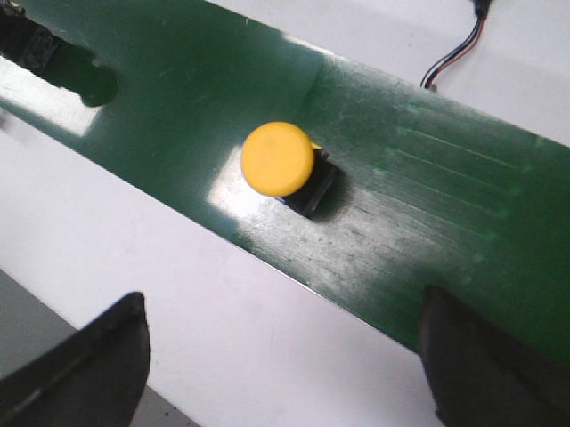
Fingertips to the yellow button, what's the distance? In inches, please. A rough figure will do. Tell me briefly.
Around 4 inches to the yellow button.
